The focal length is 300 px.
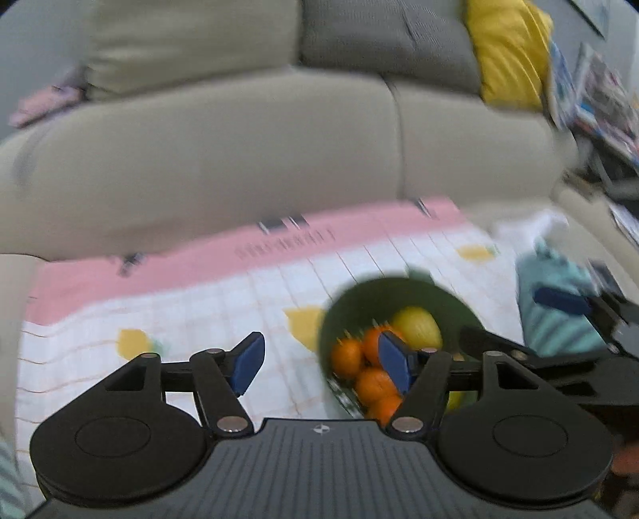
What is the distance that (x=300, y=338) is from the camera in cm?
35.6

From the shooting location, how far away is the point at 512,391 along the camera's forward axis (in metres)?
0.063

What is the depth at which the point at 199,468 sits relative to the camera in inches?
1.81

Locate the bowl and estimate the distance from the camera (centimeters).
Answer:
[383, 292], 35.0 centimeters

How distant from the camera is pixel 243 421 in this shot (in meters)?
0.061

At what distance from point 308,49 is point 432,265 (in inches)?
19.30

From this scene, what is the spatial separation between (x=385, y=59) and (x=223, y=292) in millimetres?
557

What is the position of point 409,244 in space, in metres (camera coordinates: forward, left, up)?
(0.512, -0.157, 0.037)

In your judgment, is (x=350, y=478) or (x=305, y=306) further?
(x=305, y=306)

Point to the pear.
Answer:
(417, 329)

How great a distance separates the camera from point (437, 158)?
2.019 ft

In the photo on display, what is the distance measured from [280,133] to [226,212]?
170mm

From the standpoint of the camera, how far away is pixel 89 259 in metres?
0.436

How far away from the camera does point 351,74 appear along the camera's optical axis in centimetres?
52.7

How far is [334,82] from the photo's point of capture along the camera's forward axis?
50.8 centimetres

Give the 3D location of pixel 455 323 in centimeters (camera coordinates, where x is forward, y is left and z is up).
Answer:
(32.9, -16.3, -7.1)

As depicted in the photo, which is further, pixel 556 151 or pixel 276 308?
pixel 556 151

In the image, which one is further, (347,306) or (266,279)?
(266,279)

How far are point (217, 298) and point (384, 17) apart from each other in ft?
2.136
